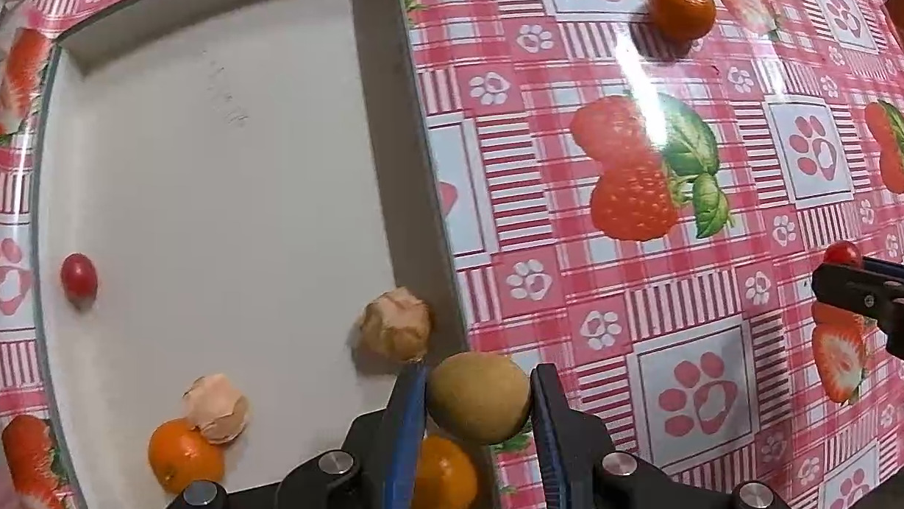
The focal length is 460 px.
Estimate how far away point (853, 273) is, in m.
0.155
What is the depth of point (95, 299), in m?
0.178
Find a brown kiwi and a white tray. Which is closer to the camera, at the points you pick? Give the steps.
Brown kiwi: at (480, 396), depth ≈ 10.8 cm
White tray: at (217, 169), depth ≈ 19.2 cm
Compare the depths: 10.8 < 19.2
Closer: brown kiwi
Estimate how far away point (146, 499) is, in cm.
17.0
